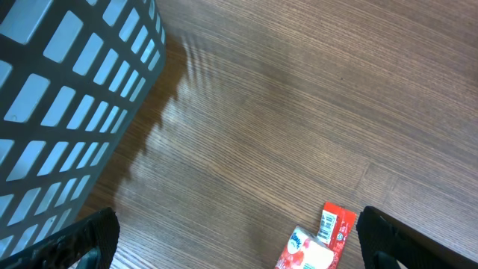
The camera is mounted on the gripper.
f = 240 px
what correction lines the end effector up with the red stick packet at 337,221? horizontal and vertical
I need it in inches. A rough figure will do.
Answer: right: 4; down: 5
In gripper-forward terms, how far away is the red stick packet at 337,221 from the tips, in inches? A rough figure will do.
Answer: 5
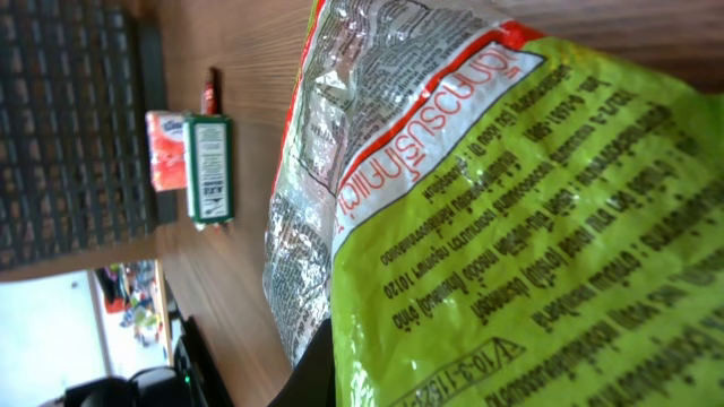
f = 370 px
what correction lines the end effector up with the green box at 207,129? horizontal and vertical
I need it in inches. A rough figure will do.
Answer: left: 5; up: 0
In gripper-forward terms, how far away is the green box at 207,129 from the tips, in inches? A rough figure will do.
Answer: 9
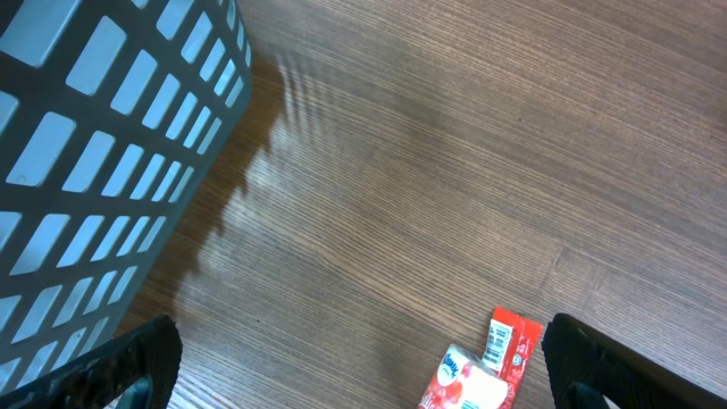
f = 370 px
what correction lines the end effector up with the red stick packet at 514,336? horizontal and vertical
I need it in inches. A rough figure will do.
Answer: right: 4; down: 5
In gripper-forward terms, how far away is the red stick packet at 514,336 from the tips, in inches? A rough figure will do.
Answer: 5
